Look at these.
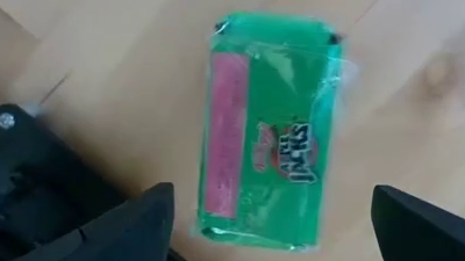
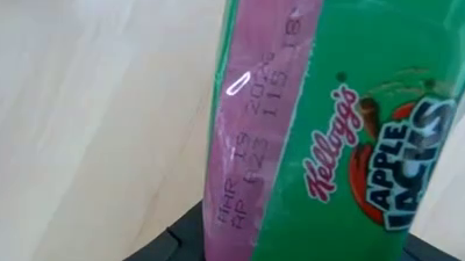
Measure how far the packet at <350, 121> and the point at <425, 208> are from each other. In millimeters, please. 207
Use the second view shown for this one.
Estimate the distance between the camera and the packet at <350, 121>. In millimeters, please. 54
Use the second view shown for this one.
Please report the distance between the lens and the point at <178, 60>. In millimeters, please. 223
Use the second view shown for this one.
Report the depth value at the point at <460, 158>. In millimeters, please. 232
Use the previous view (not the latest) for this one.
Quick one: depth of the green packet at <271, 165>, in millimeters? 117
